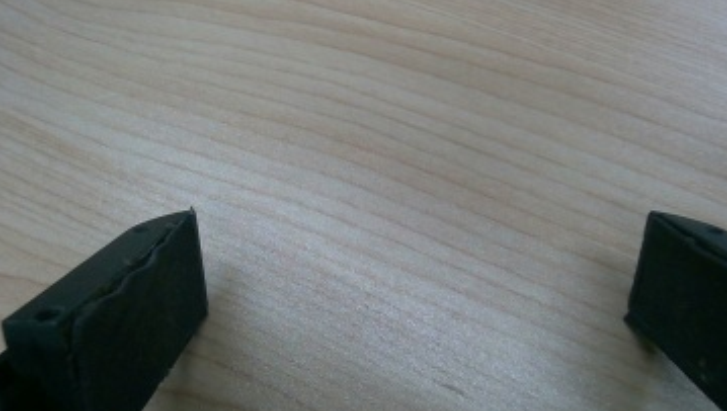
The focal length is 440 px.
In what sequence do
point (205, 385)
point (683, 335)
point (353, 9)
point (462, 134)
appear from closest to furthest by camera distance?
point (683, 335) < point (205, 385) < point (462, 134) < point (353, 9)

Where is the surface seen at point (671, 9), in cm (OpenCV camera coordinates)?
(9.6, -6.2, 13.3)

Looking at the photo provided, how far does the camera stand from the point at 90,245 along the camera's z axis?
10.5cm

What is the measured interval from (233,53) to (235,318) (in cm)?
7.8

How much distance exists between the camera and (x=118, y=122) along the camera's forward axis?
0.121 metres

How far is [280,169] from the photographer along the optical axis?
0.368ft

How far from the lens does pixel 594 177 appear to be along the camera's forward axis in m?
0.108

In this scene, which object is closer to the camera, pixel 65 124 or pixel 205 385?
pixel 205 385

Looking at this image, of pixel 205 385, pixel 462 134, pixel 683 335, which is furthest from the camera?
pixel 462 134

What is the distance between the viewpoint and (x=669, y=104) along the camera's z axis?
0.383 ft

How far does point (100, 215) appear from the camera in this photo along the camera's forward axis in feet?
0.356

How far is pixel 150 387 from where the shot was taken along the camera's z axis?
69mm

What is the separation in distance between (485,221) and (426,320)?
0.028 metres

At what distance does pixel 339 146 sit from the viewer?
0.115 metres

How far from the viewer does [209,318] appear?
0.097 meters

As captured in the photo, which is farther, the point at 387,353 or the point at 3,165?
the point at 3,165

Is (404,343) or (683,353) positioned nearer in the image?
(683,353)

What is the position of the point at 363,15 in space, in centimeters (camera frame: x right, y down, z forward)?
(0.0, -5.9, 13.6)

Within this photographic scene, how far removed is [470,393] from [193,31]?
0.414 feet

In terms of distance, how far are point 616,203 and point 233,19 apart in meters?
0.121

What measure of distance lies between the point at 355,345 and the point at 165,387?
0.039m

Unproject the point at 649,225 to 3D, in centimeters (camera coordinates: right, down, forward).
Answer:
(5.1, 0.4, 7.7)

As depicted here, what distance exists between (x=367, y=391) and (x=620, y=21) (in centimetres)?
13.0
